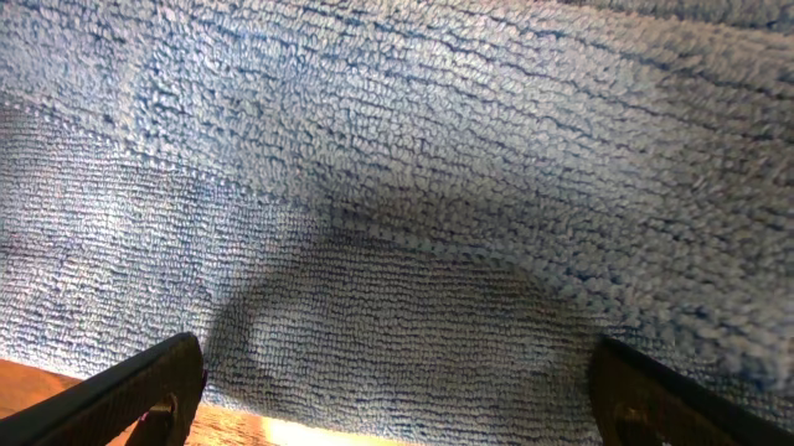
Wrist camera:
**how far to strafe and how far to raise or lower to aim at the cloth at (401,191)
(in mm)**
right by 2 millimetres / up by 37 millimetres

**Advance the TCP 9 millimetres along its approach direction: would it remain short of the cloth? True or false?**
true

